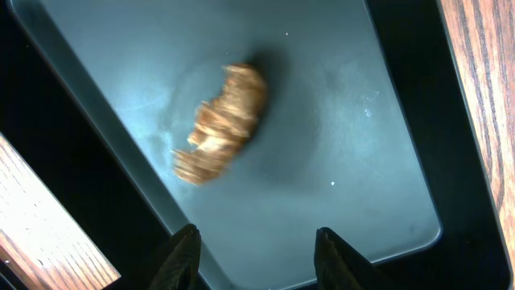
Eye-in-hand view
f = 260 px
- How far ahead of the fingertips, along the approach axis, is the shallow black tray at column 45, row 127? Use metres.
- The shallow black tray at column 45, row 127 is 0.060 metres ahead.
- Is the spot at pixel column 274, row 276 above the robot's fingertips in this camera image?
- No.
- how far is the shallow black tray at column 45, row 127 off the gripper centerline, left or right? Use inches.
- From here, 4.5 inches to the left.
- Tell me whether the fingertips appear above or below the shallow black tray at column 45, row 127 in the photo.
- In the photo, the fingertips are below the shallow black tray at column 45, row 127.
